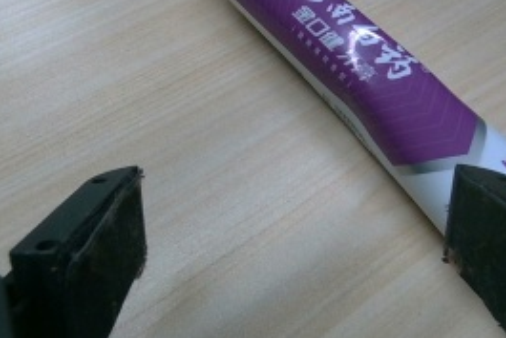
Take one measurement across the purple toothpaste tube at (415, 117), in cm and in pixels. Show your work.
Real size ~ 3.2 cm
Edge pixels: (379, 161), (443, 85)
Size in pixels = sqrt((443 - 379)**2 + (161 - 85)**2) = 99 px
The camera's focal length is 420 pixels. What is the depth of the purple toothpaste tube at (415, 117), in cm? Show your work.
Distance = focal length * real size / size in pixels = 420 * 3.2 / 99 = 13.6 cm
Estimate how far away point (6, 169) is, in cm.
14.1
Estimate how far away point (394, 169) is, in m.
0.14
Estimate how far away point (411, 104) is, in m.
0.13
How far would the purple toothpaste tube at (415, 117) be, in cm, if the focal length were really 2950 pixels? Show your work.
Distance = focal length * real size / size in pixels = 2950 * 3.2 / 99 = 95.4 cm
